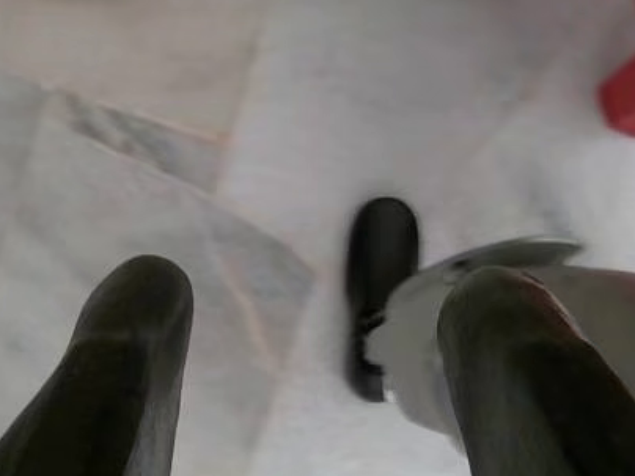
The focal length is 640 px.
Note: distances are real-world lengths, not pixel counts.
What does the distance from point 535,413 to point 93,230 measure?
0.64 m

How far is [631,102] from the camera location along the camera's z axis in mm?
590

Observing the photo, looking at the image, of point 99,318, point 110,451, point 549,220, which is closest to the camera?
point 110,451

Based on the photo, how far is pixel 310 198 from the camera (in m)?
0.64

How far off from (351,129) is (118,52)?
0.825ft

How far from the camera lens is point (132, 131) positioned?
25.65 inches

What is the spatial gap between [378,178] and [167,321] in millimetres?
565

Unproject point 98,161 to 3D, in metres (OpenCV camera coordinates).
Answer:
(-0.229, -0.080, 0.653)

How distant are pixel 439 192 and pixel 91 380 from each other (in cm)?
59.5

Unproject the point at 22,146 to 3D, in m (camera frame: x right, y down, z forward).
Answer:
(-0.312, -0.096, 0.658)

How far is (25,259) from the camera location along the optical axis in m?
0.66

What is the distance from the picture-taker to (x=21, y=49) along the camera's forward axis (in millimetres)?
658

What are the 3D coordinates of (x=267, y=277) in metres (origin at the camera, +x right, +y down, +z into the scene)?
(-0.051, 0.040, 0.644)

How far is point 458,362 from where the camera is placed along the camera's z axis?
0.324 ft

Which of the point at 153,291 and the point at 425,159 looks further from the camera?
the point at 425,159

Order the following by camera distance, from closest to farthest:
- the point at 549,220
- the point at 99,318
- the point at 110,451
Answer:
1. the point at 110,451
2. the point at 99,318
3. the point at 549,220

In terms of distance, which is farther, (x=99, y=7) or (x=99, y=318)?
(x=99, y=7)

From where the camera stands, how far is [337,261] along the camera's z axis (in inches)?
25.29

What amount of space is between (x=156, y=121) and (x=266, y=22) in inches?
5.84

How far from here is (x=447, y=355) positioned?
0.10 meters

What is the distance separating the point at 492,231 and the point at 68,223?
433mm

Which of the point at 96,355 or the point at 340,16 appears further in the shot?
the point at 340,16

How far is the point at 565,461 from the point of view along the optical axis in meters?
0.07
